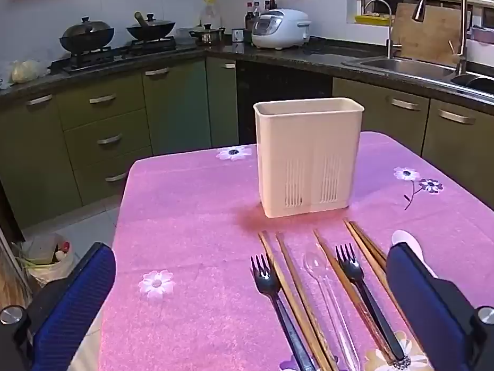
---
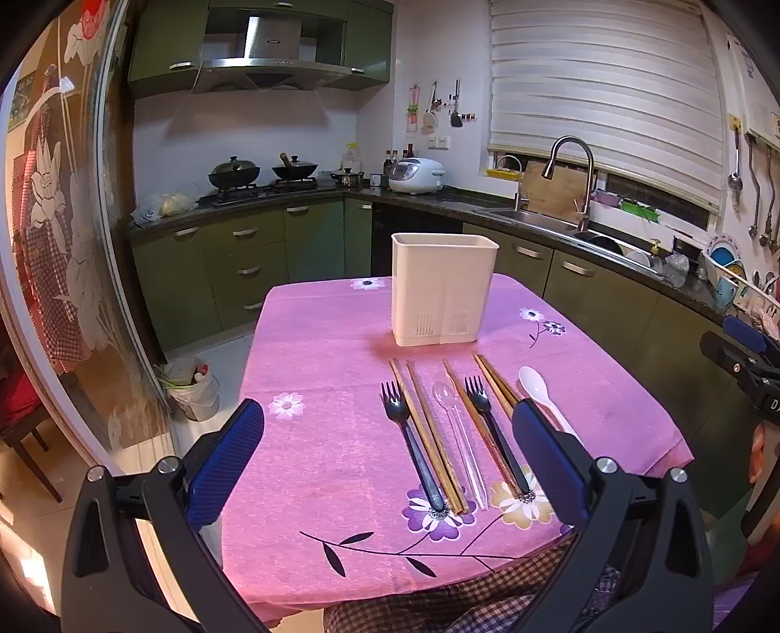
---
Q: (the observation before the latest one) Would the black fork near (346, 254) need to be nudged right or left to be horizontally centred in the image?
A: Left.
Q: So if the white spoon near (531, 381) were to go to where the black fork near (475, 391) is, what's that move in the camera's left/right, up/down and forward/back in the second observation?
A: Left: 82 mm / down: 9 mm / back: 3 mm.
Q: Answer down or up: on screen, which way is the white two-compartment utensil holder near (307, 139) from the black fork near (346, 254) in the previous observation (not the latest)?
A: Up.
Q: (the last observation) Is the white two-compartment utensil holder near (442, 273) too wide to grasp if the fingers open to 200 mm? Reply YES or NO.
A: NO.
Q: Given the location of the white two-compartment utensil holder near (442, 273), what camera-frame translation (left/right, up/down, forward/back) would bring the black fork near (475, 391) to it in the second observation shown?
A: Left: 37 mm / up: 152 mm / forward: 31 mm.
